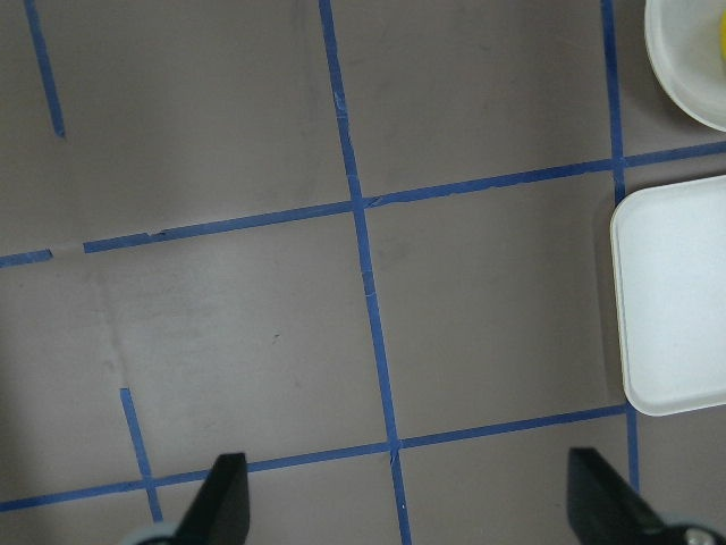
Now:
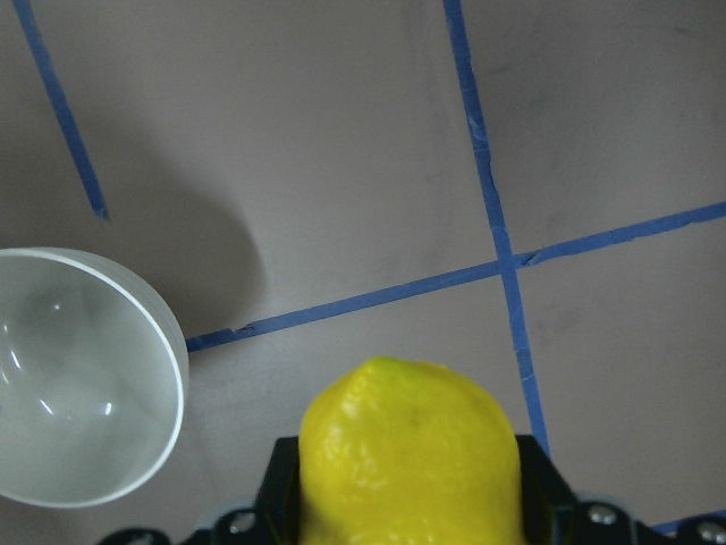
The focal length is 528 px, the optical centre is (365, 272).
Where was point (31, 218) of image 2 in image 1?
[7, 132]
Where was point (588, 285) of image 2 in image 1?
[416, 226]
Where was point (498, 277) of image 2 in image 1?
[351, 213]
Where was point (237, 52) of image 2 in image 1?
[172, 28]
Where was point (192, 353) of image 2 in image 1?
[116, 250]
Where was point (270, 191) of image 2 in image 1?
[187, 130]
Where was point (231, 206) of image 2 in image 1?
[157, 138]
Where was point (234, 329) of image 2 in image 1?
[150, 234]
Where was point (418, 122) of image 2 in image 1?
[297, 91]
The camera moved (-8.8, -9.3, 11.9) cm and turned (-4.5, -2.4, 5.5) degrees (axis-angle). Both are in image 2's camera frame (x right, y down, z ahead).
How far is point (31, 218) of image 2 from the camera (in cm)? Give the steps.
Match in image 1: (7, 132)
Lens distortion: small
Corrected for the turn = (7, 132) rotated by (4.5, 2.4, -5.5) degrees = (18, 125)
Parallax in y = 125 - 218 = -93 px
Pixels from centre = 125 - 272 = -147 px
Depth = (focal length · move down - pixels from centre · move ahead) / parallax = (528 · (-9.3) - (-147) · 11.9) / (-93) = (-4910.4 - (-1749.3)) / (-93) = -3161.1 / (-93) = 34.0 cm
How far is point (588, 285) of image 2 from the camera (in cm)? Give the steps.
Match in image 1: (416, 226)
Lens distortion: small
Corrected for the turn = (416, 226) rotated by (4.5, 2.4, -5.5) degrees = (432, 178)
Parallax in x = 432 - 588 = -156 px
Pixels from centre = 432 - 365 = 67 px
Depth = (focal length · move right - pixels from centre · move ahead) / parallax = (528 · (-8.8) - 67 · 11.9) / (-156) = (-4646.4 - 797.3) / (-156) = -5443.7 / (-156) = 34.9 cm
